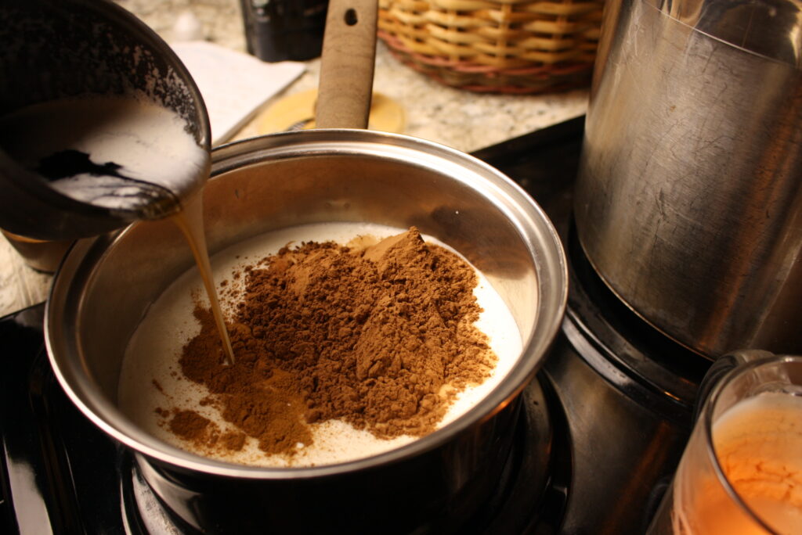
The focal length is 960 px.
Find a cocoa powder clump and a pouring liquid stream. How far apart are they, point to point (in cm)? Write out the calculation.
Cocoa powder clump: pixel (344, 340), depth ≈ 32.5 cm
Pouring liquid stream: pixel (204, 264), depth ≈ 31.7 cm
Gap in the image plane ≈ 5.3 cm
Depth gap = 32.5 - 31.7 = 0.8 cm
Straight-line distance = √(gap in the image plane² + depth gap²) = √(5.3² + 0.8²) = 5.4 cm
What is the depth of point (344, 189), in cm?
37.9
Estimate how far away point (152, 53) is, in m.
0.298
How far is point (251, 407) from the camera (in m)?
0.313
